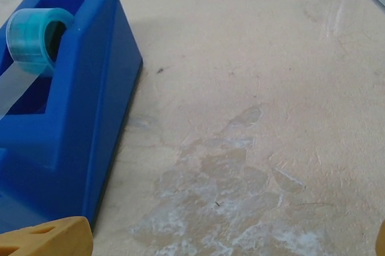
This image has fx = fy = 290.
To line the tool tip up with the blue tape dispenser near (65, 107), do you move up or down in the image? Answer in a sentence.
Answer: Go up to aim at the blue tape dispenser near (65, 107).
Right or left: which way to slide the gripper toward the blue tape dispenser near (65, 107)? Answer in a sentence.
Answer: For the blue tape dispenser near (65, 107), it's left.
